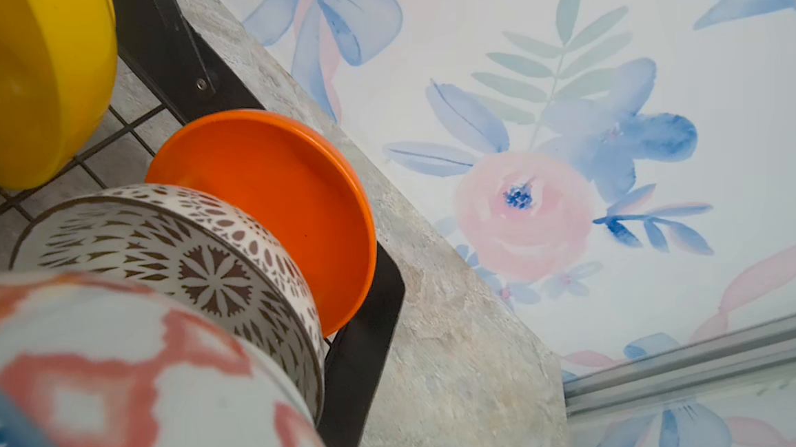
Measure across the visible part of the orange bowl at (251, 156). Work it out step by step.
True size ≈ 10.0 cm
Edge pixels: (193, 122), (372, 277)
Size in pixels = √((372 - 193)² + (277 - 122)²) = 237 px
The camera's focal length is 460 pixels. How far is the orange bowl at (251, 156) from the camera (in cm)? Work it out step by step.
Depth = focal length · true size / size in pixels = 460 · 10.0 / 237 = 19.4 cm
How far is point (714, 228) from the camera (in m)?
0.407
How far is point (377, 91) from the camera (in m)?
0.409
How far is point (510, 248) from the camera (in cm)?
47.1
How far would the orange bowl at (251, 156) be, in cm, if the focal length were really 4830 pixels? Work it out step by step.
Depth = focal length · true size / size in pixels = 4830 · 10.0 / 237 = 203.8 cm
